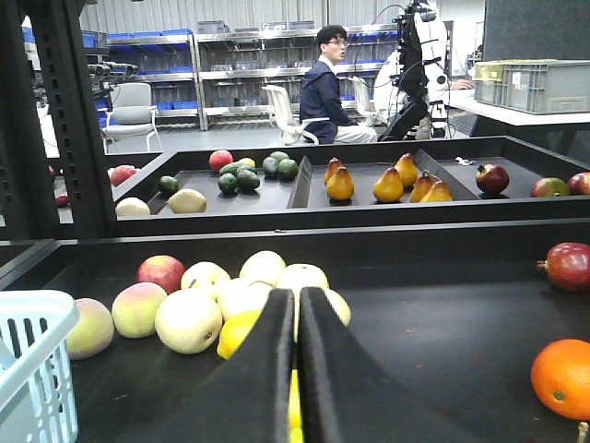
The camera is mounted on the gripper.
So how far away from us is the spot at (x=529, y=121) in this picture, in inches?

74.0 in

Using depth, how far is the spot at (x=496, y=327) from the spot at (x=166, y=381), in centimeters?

44.6 cm

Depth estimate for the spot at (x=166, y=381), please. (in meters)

0.565 m

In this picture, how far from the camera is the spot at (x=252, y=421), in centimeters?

6.2 cm

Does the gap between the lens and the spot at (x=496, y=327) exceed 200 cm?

No

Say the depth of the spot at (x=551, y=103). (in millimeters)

1971 mm

